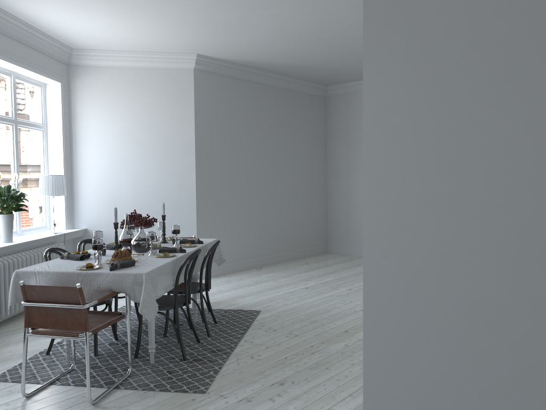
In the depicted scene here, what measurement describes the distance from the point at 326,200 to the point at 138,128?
13.9ft

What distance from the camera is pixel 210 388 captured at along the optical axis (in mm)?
3415

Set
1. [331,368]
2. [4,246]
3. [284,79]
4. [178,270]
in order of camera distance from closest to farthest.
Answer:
[331,368] < [178,270] < [4,246] < [284,79]

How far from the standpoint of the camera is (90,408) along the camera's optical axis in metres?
3.14

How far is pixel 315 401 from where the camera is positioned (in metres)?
3.20

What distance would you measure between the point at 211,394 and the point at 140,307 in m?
0.79

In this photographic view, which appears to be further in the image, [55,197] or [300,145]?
[300,145]

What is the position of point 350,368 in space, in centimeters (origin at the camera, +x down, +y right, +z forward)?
(130, 62, 377)

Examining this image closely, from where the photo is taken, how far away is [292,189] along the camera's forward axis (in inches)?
348

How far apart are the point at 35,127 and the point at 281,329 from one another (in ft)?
14.0

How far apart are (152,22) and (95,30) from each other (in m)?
0.81

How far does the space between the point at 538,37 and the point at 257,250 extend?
7.10 metres

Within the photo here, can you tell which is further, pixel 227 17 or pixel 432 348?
pixel 227 17

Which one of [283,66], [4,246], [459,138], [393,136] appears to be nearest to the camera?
[459,138]

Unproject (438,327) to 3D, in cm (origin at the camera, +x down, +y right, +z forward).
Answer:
(37, 50, 144)

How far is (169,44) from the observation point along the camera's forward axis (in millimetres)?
6398

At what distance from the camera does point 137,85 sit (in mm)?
6875

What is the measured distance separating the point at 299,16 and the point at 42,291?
3934 millimetres

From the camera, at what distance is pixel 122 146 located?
22.6 feet

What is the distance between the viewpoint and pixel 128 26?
5636mm

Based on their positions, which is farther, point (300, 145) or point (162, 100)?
point (300, 145)

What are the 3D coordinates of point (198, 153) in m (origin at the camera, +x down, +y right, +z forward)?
(-0.77, -1.13, 7.12)

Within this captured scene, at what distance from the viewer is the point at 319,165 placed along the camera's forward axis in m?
9.46
